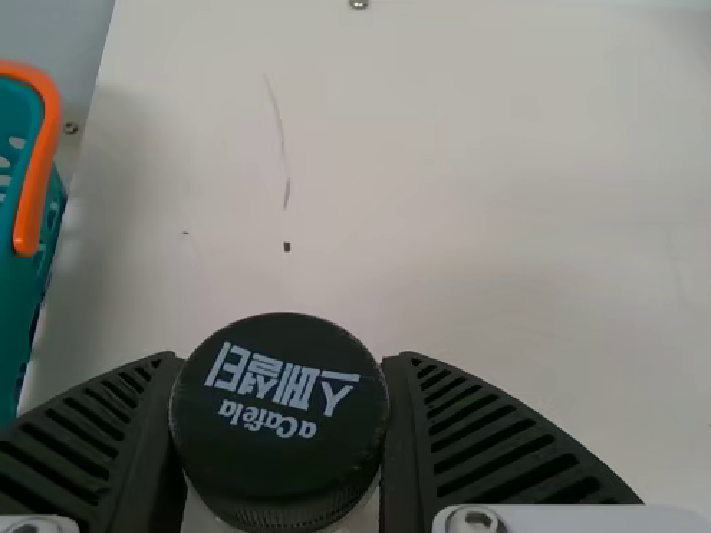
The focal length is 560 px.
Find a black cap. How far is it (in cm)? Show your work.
Pixel: (277, 411)
Edges: (170, 424), (385, 424)
Size in the image = 385 − 170 = 215 px
Physical size ≈ 3.7 cm
Distance = focal length × physical size ÷ size in the image = 560 × 3.7 ÷ 215 = 9.6 cm
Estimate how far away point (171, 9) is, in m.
0.39
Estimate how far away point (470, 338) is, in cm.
30.5
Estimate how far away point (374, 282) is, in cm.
31.5
